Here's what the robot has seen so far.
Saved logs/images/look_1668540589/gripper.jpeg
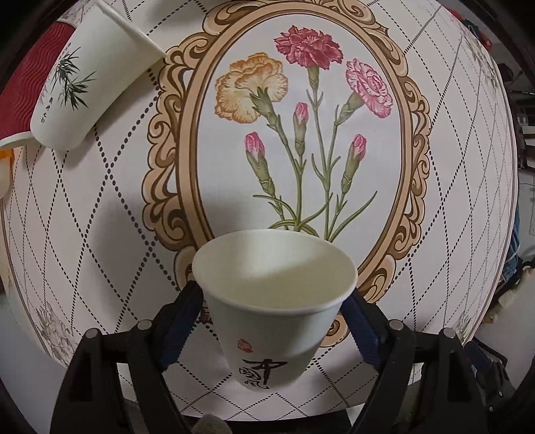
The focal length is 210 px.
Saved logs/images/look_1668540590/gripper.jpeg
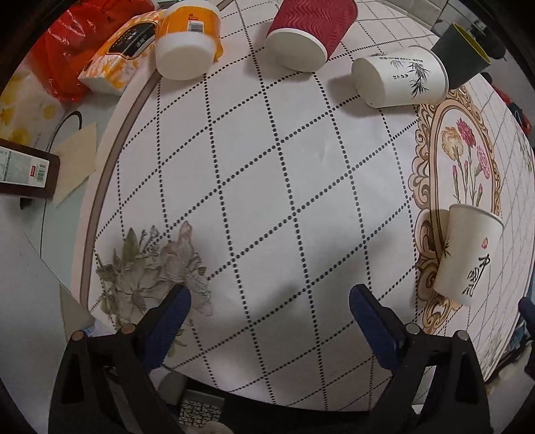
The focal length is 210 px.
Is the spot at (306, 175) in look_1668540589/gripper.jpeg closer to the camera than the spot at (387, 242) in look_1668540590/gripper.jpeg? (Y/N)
Y.
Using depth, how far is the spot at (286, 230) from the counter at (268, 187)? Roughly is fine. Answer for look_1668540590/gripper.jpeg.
0.06 m.
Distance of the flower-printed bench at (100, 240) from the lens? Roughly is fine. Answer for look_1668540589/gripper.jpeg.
0.15 m.
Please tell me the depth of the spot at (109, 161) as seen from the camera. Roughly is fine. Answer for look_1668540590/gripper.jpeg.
0.29 m.
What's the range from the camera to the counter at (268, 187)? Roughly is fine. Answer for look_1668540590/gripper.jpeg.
0.28 m.
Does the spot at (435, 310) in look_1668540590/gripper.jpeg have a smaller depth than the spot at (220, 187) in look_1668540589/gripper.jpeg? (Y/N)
N.
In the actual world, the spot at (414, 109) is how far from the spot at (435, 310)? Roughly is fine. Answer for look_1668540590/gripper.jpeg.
0.39 m.
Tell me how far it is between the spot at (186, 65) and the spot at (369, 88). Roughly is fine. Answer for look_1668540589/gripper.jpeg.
0.17 m.
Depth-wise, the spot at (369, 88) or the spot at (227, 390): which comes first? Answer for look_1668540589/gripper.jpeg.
The spot at (369, 88).
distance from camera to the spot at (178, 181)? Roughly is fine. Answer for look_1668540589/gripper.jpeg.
0.15 m.
